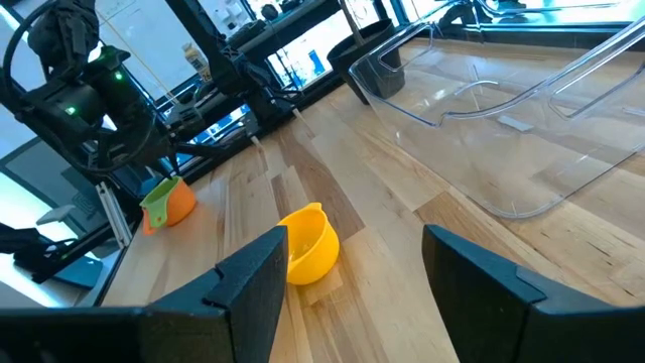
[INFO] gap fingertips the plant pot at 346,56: 444 mm
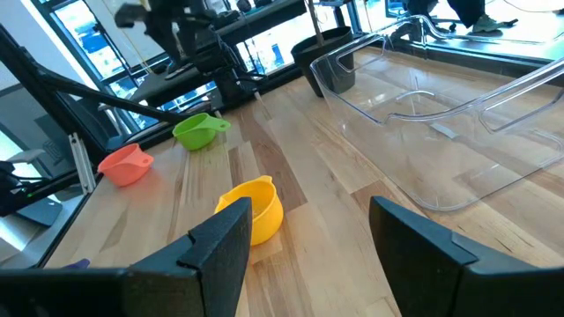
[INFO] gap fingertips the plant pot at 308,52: 442 mm
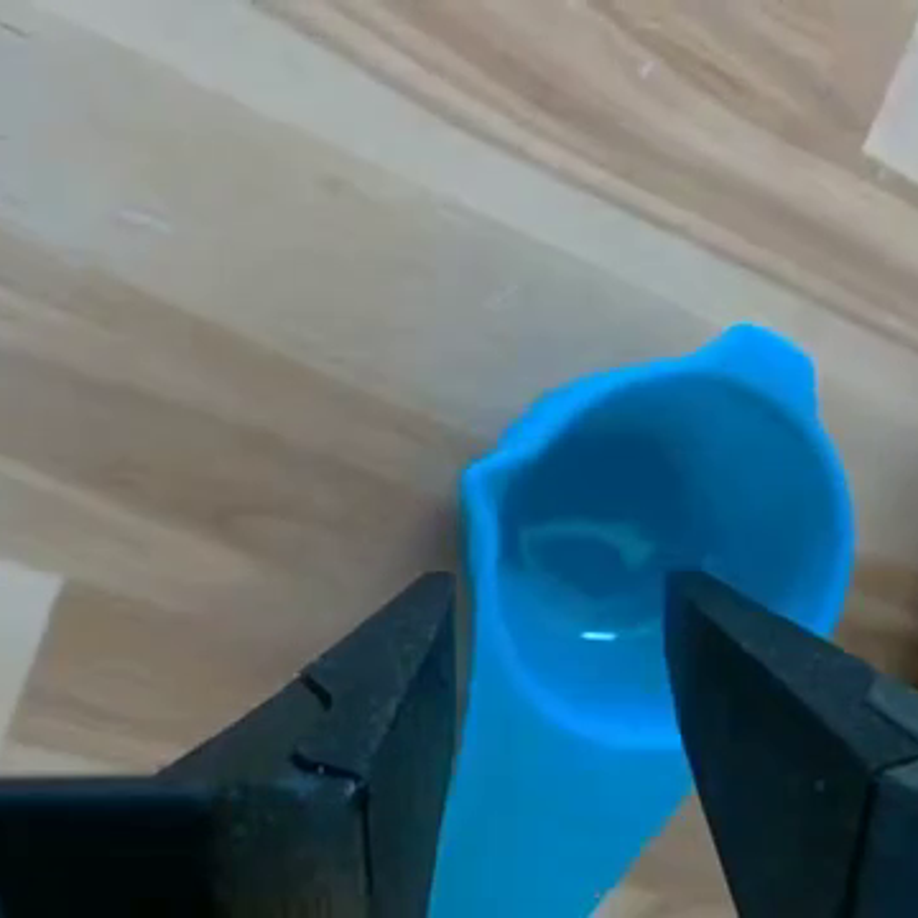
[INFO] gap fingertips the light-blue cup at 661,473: 56 mm
